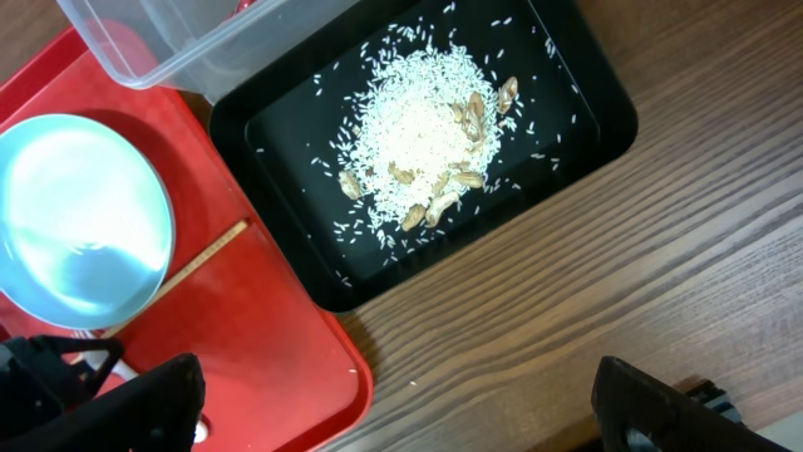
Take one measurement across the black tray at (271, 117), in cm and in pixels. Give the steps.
Real size ≈ 27.5 cm
Edges: (259, 213), (584, 23)
Size in the image = √((584 - 259)² + (213 - 23)²) = 376 px
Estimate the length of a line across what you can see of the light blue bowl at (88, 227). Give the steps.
Real size ≈ 18.3 cm
Edges: (87, 119), (87, 328)
Size in the image = 328 - 119 = 209 px
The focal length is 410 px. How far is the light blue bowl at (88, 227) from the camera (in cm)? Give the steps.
Distance = focal length × real size / size in the image = 410 × 18.3 / 209 = 35.9 cm
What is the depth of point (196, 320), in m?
0.367
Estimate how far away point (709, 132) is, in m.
0.312
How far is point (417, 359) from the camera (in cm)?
35.7
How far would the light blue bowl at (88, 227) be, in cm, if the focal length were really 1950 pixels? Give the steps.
Distance = focal length × real size / size in the image = 1950 × 18.3 / 209 = 170.7 cm
